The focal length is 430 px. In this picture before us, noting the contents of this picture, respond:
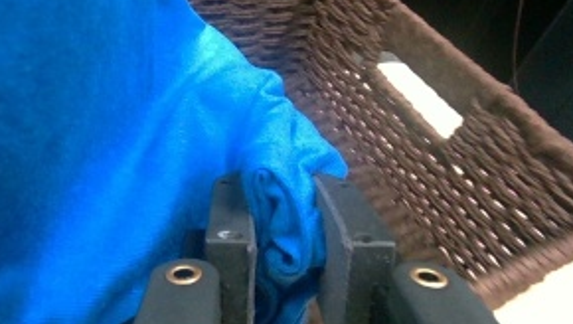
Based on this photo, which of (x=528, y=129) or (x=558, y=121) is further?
(x=558, y=121)

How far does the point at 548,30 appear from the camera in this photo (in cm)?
125.5

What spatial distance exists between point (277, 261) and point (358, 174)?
265 millimetres

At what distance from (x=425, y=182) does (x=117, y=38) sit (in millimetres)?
248

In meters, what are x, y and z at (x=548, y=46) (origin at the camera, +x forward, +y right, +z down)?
(1.300, 0.728, -0.324)

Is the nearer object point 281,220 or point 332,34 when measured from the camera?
point 281,220

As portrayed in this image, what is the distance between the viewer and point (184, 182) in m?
0.104

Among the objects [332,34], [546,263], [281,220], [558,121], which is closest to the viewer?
[281,220]

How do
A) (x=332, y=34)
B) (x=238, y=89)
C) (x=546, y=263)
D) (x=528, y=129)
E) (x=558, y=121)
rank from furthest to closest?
(x=558, y=121), (x=332, y=34), (x=528, y=129), (x=546, y=263), (x=238, y=89)

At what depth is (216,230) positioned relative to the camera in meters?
0.076

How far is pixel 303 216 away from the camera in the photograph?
85 mm

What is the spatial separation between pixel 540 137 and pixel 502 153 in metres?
0.022

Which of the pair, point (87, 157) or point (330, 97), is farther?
point (330, 97)

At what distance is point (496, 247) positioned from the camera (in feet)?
0.852

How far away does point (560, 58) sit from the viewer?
133.8 cm

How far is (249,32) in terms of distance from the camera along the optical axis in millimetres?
351

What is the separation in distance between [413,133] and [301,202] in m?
0.233

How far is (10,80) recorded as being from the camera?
0.249 feet

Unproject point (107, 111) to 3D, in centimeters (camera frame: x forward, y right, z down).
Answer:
(9.8, -4.2, -1.2)

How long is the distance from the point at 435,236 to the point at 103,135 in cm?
25.8

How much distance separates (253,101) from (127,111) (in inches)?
1.28

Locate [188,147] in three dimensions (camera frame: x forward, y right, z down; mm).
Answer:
(110, -26, -4)

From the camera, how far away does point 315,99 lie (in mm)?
391
